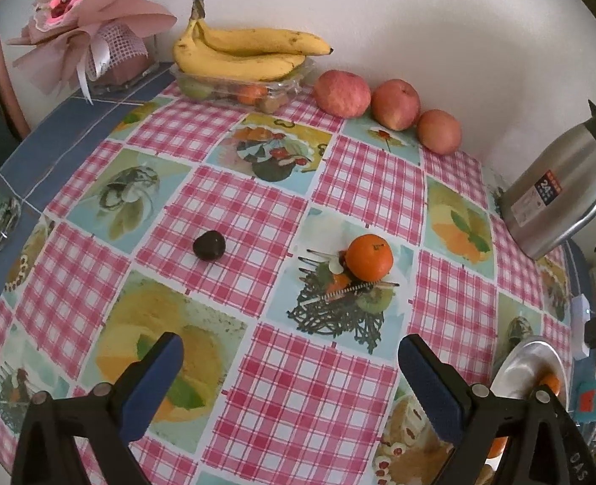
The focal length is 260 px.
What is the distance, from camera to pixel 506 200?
1.018 ft

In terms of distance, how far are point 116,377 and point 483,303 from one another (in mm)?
365

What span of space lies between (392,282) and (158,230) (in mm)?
221

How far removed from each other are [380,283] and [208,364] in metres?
0.161

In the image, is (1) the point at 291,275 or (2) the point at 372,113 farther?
(2) the point at 372,113

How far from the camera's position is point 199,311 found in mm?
188

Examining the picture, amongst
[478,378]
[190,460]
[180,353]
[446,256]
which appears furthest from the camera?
[446,256]

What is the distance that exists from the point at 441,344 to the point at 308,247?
0.515 feet

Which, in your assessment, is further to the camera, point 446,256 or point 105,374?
point 446,256

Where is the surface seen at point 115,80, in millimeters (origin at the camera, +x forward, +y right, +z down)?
(311, -323, -300)

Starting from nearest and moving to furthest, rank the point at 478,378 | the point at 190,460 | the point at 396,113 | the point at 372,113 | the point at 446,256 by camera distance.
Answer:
1. the point at 190,460
2. the point at 478,378
3. the point at 446,256
4. the point at 396,113
5. the point at 372,113

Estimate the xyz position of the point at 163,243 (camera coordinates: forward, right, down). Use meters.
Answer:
(0.210, -0.120, -0.001)

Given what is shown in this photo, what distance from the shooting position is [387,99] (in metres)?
0.314

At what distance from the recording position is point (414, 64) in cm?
29.7

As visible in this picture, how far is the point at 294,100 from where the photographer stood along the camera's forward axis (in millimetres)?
340

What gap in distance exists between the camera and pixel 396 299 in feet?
0.716

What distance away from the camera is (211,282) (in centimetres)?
20.1

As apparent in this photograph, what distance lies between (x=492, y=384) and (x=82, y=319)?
1.211 ft

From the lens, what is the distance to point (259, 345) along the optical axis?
18.3 centimetres

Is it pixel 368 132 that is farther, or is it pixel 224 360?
pixel 368 132

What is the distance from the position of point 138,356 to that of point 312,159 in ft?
0.857

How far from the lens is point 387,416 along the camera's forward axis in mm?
167

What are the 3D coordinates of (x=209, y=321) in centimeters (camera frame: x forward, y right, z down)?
(18.5, -6.8, 6.0)
